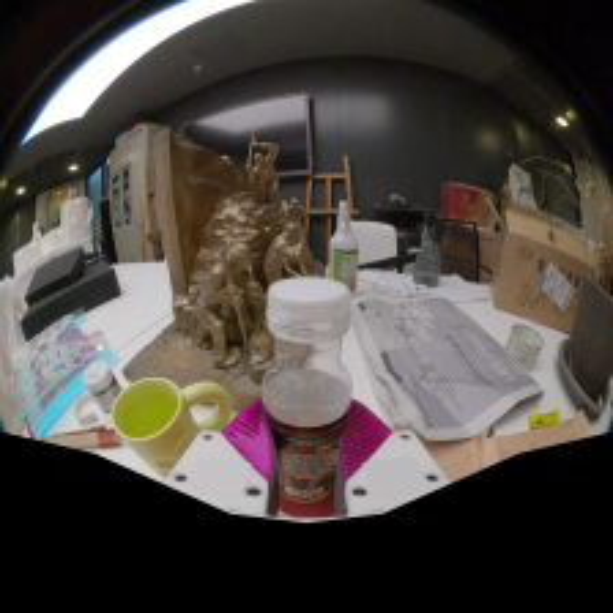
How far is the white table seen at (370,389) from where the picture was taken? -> That's 29.9 cm.
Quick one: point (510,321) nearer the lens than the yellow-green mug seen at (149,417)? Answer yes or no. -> No.
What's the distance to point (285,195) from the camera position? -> I'd estimate 206.4 cm.
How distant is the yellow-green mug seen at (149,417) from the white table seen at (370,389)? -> Approximately 27.3 cm.
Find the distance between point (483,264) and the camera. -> Around 143.9 cm.
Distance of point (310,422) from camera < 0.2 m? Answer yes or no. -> Yes.
